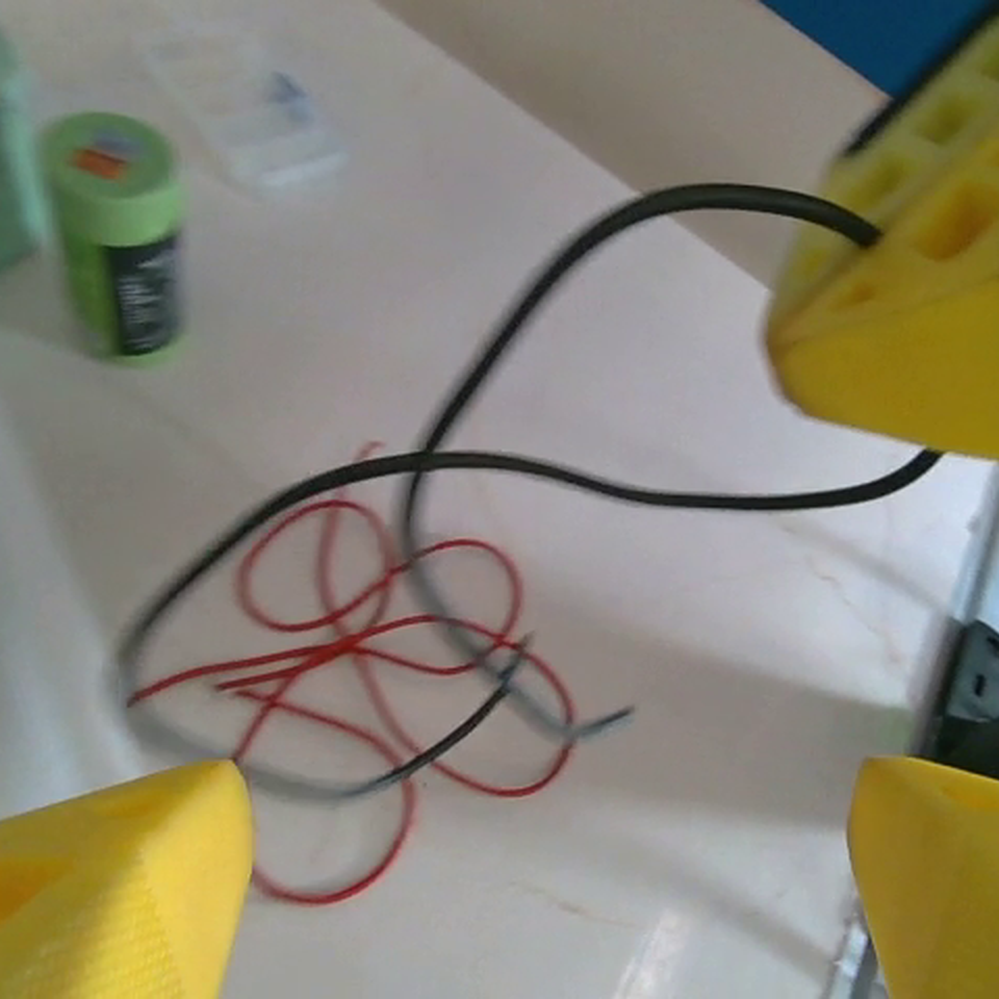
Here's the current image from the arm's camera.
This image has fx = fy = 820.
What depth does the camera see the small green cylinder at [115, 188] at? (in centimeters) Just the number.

31.1

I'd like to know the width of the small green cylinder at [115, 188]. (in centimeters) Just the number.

4.7

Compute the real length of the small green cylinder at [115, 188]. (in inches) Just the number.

4.2

